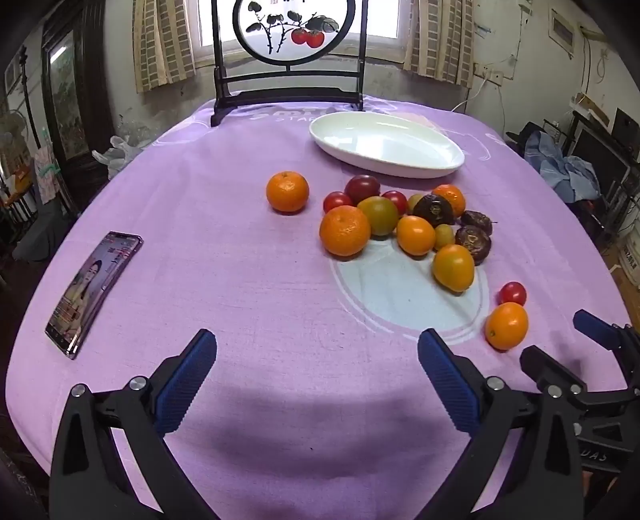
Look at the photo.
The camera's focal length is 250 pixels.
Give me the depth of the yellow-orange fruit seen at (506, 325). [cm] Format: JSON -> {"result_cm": 14.0}
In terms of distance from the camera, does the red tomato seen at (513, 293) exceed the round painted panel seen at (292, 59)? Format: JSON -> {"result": false}
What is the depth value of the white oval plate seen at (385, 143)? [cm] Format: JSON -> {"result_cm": 38.0}
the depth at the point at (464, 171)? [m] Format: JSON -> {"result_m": 0.344}
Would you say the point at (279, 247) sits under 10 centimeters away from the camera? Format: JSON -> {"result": false}
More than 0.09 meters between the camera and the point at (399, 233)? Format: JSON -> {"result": true}
